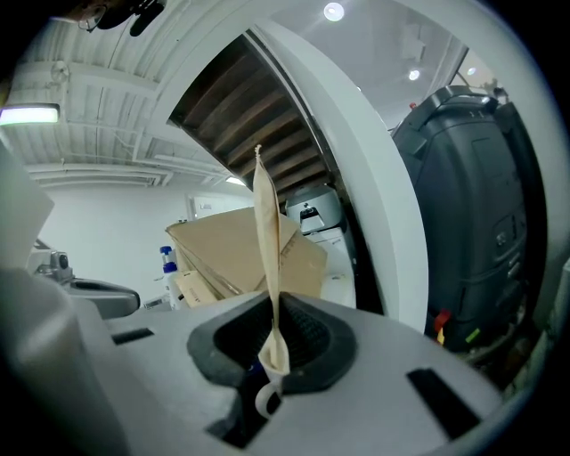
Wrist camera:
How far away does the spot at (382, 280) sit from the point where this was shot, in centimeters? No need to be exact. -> About 57 centimeters
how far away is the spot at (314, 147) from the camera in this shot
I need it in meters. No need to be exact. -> About 1.52 meters
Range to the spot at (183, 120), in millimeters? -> About 1163 millimeters
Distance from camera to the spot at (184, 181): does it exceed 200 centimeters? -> Yep
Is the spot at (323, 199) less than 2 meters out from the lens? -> Yep
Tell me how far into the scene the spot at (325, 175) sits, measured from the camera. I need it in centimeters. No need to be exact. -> About 195 centimeters
